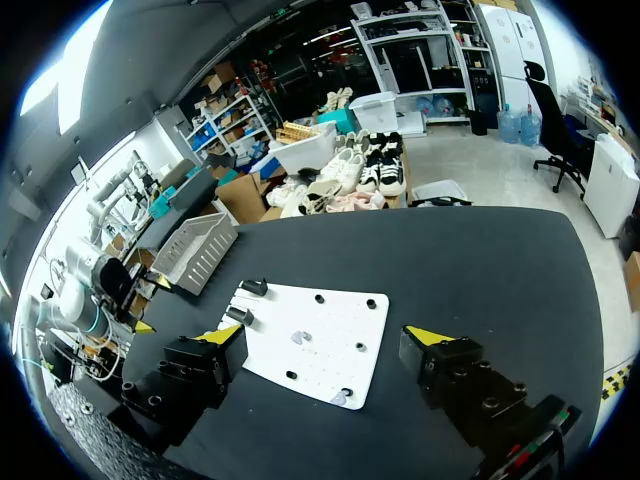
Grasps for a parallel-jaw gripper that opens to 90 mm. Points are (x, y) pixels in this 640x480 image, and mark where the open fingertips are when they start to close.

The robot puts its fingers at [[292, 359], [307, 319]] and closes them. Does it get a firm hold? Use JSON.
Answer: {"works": true}

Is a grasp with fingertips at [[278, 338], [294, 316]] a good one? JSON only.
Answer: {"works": false, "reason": "misses"}

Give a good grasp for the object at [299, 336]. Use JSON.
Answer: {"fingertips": [[293, 349], [310, 325]]}

